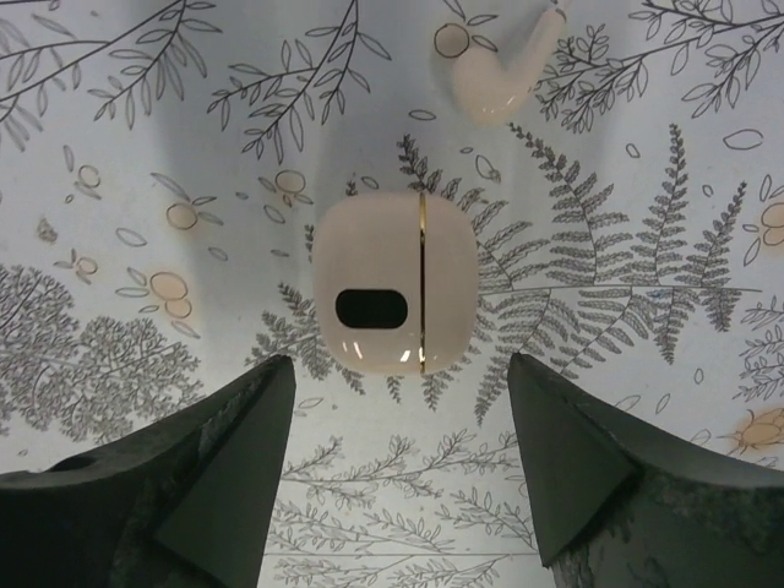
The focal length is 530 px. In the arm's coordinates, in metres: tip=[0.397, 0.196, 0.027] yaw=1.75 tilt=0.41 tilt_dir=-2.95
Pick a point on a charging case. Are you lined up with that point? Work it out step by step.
Charging case: at (396, 300)
Going straight down, the gripper lands at: (400, 365)
Gap right in the picture: about 0.000 m
Gap up in the picture: about 0.021 m
Picture right, in the arm's axes = (cos(yaw), sin(yaw)) = (cos(1.75), sin(1.75)) = (-0.178, 0.984)
Picture up, in the arm's axes = (-sin(yaw), cos(yaw)) = (-0.984, -0.178)
Move = gap right * picture right + gap up * picture up = 0.000 * (-0.178, 0.984) + 0.021 * (-0.984, -0.178) = (-0.021, -0.004) m
Goal = tip + move = (0.397, 0.196) + (-0.021, -0.004) = (0.376, 0.192) m
Distance to move = sqrt((-0.021)^2 + (-0.004)^2) = 0.021 m
Lined up (within 0.02 m)? 0.021 >= 0.02, so no
